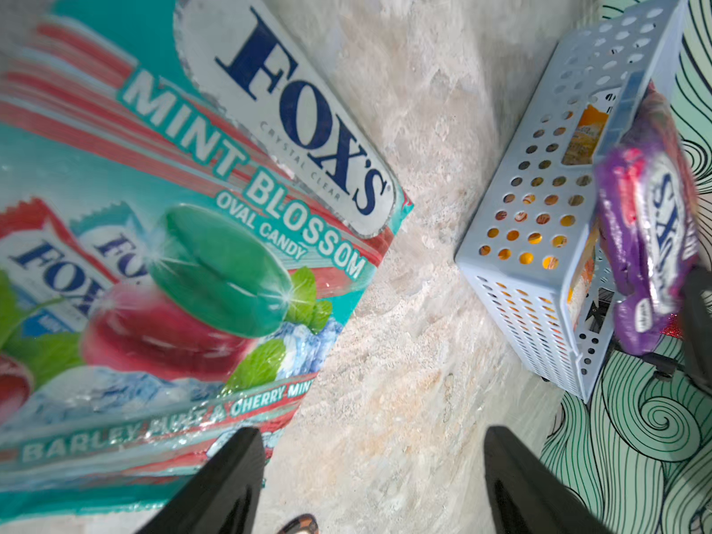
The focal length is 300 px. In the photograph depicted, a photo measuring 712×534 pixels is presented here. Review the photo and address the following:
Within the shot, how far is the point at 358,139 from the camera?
0.405 ft

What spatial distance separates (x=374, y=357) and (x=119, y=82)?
0.563 feet

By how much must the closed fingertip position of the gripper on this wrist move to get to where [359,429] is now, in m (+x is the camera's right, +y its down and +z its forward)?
(-0.003, 0.053, 0.111)

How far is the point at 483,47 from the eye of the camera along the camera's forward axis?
19.9 cm

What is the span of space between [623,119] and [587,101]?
0.145ft

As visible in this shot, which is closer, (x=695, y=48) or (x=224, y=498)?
(x=224, y=498)

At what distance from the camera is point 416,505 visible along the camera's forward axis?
295mm

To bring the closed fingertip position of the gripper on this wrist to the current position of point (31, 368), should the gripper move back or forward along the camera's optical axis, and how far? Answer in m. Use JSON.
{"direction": "back", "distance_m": 0.018}

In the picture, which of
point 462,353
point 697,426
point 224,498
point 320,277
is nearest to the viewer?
point 224,498

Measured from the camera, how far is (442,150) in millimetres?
196

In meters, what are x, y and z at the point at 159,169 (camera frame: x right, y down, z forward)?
(-0.054, -0.025, 0.086)

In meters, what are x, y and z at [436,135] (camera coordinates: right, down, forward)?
(0.052, -0.078, 0.188)

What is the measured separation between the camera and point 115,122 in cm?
7.9

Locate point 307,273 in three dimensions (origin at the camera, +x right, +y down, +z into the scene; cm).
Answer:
(-1.9, 0.3, 12.3)

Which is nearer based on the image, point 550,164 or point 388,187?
point 388,187

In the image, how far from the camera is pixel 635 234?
0.17 meters

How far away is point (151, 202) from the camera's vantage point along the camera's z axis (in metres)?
0.09

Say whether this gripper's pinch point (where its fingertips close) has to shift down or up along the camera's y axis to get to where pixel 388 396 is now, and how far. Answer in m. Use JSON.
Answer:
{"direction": "down", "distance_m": 0.038}

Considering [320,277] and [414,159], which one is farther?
[414,159]

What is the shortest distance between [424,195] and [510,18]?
0.464ft

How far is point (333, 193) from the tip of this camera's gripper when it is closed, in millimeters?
85

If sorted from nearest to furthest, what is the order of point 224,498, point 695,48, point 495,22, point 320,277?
point 224,498 < point 320,277 < point 495,22 < point 695,48

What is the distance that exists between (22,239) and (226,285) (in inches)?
1.82

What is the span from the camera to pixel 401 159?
174mm

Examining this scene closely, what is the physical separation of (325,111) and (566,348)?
26.9cm

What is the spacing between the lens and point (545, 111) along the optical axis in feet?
0.79

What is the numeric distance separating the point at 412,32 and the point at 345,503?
28.4 cm
